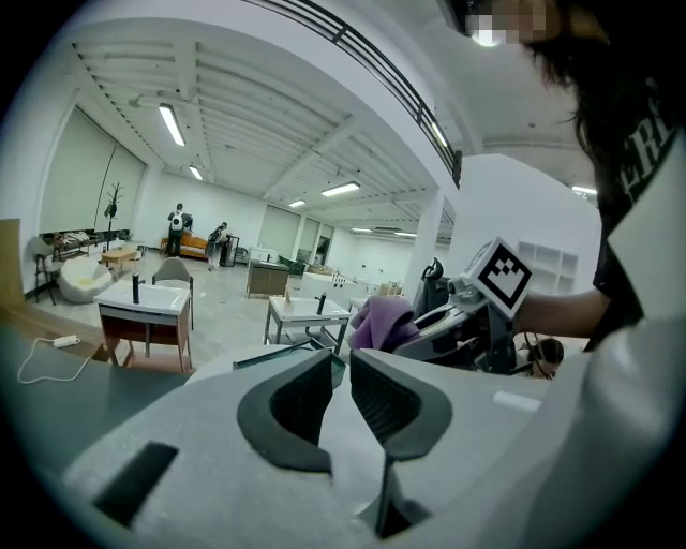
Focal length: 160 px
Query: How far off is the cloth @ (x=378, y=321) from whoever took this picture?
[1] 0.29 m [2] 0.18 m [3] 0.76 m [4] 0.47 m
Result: [2]
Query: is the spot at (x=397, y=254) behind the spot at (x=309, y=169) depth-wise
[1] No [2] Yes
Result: [2]
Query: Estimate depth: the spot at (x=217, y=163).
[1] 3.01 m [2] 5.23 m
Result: [1]
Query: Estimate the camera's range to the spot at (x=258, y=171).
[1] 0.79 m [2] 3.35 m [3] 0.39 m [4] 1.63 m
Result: [2]
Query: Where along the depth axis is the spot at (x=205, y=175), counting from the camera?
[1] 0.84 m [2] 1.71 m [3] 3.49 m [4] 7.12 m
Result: [3]
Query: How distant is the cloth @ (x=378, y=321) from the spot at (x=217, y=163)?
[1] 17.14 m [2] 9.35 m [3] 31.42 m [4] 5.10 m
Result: [4]
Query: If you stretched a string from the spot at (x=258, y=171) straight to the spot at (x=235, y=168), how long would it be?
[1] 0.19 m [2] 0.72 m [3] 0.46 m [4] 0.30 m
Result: [2]
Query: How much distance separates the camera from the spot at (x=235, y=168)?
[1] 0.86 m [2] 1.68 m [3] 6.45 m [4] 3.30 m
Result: [4]
